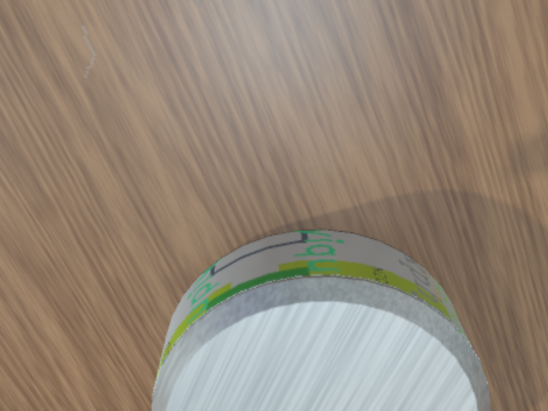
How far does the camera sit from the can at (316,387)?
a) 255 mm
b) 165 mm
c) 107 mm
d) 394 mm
b
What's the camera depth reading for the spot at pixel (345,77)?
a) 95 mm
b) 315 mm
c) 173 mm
c
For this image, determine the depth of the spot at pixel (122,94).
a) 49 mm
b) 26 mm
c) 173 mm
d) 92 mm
c
